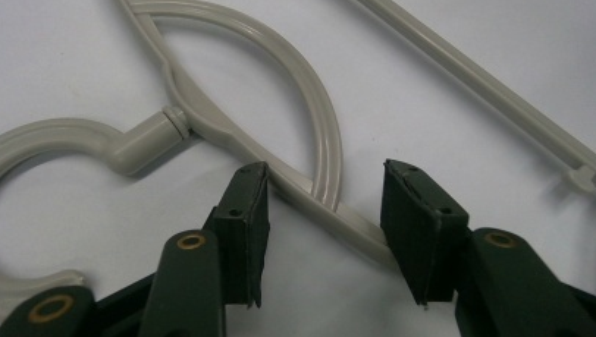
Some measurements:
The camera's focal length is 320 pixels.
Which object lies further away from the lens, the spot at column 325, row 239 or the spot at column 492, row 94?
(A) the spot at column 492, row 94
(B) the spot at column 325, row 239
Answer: (A) the spot at column 492, row 94
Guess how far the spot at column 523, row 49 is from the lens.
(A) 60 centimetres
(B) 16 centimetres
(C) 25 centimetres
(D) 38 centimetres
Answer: (B) 16 centimetres
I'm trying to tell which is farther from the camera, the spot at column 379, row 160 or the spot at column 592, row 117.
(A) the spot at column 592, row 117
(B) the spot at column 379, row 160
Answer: (A) the spot at column 592, row 117
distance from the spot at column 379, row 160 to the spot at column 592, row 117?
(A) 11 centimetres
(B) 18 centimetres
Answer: (A) 11 centimetres
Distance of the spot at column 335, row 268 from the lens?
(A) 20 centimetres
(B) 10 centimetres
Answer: (B) 10 centimetres
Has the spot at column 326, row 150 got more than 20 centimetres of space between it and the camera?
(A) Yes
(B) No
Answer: (B) No
